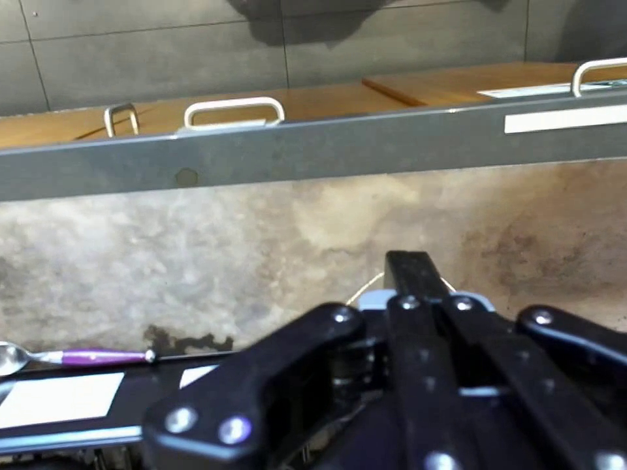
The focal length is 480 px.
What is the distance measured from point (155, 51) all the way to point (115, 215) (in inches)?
35.56

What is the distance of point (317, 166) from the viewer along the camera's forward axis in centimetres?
41.4

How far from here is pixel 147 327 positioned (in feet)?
1.511

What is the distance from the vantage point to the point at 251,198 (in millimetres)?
421

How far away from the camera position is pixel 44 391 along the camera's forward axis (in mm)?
437

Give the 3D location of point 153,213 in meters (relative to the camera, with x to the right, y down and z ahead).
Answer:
(-0.141, -0.019, 0.425)

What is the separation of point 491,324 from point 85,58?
1314 millimetres

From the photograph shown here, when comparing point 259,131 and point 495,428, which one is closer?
point 495,428

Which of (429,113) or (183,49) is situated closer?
(429,113)

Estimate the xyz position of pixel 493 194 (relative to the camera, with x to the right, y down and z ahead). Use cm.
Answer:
(16.0, -3.6, 42.2)

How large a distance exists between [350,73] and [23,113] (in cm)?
83.1

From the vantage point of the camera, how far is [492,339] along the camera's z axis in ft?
0.351

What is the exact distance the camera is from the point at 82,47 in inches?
46.58

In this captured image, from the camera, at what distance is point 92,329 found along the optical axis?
0.460 m

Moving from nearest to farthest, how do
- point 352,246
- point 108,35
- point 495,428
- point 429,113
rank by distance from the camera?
point 495,428
point 429,113
point 352,246
point 108,35

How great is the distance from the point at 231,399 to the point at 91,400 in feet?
1.317

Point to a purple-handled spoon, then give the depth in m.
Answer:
(95, 356), 0.457 m

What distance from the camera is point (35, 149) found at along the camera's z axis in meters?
0.406
